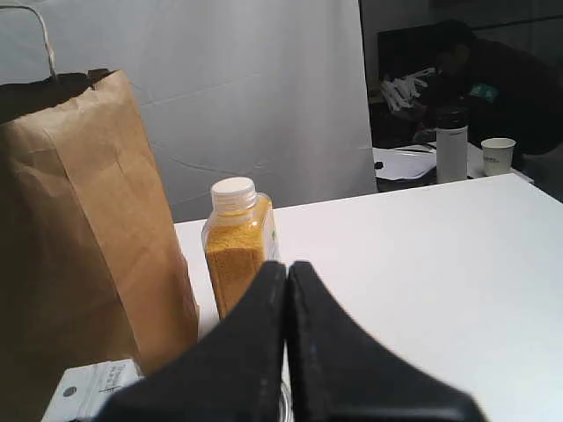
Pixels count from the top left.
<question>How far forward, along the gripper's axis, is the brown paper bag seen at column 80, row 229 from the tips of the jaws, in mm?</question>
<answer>157 mm or so.</answer>
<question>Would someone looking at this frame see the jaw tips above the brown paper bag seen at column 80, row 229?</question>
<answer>No.</answer>
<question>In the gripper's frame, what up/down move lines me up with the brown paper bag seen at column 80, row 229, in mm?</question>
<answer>You'd move 47 mm down.</answer>
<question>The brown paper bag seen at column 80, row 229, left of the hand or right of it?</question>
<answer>Left, that's it.</answer>
